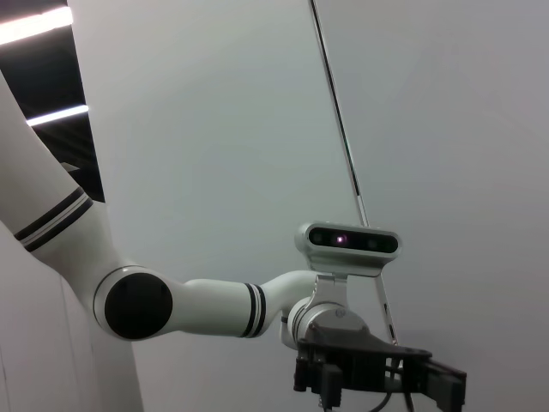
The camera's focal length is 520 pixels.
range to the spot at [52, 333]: 2.158 meters.
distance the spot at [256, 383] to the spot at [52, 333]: 1.732 meters.
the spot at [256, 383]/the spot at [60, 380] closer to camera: The spot at [256, 383].
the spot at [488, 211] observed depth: 0.691 meters.
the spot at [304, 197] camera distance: 0.733 meters.
